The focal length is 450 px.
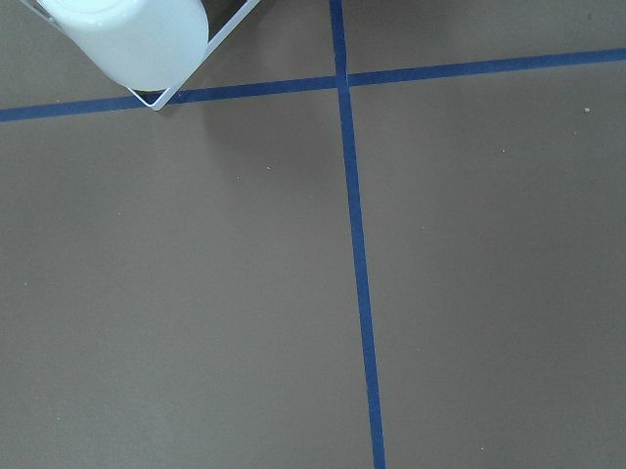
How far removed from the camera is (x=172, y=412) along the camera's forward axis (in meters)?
0.384

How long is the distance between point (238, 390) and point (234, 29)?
11.70 inches

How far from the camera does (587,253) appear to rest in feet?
1.243

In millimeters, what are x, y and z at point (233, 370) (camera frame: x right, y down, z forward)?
(-67, 112, 382)

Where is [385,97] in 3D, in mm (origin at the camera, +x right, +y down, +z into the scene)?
(59, -114, 371)

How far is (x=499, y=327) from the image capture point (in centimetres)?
38.2

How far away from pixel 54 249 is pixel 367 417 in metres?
0.296

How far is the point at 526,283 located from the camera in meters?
0.380

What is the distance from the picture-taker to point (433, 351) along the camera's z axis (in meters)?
0.383

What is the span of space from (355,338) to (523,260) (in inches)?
6.08

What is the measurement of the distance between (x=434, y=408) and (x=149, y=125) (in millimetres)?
335

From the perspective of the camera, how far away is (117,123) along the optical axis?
37.0cm

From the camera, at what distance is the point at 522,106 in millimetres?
372

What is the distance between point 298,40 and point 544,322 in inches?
12.20

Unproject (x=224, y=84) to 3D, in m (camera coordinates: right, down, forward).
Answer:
(-0.072, -0.124, 0.369)

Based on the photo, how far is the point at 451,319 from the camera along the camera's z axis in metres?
0.381

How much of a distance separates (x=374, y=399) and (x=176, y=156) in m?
0.260

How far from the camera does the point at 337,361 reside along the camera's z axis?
38.2 centimetres
